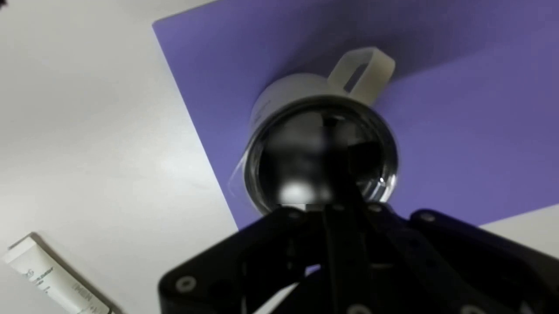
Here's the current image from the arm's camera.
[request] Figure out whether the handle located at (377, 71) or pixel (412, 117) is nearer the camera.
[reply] handle located at (377, 71)
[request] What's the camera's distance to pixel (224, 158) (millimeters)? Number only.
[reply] 273
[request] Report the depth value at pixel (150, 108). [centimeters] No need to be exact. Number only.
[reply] 26
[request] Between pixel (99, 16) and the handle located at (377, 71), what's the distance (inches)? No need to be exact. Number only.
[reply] 8
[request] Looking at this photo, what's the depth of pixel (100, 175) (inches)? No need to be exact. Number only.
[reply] 11
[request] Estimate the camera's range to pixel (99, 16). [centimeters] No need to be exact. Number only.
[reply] 23
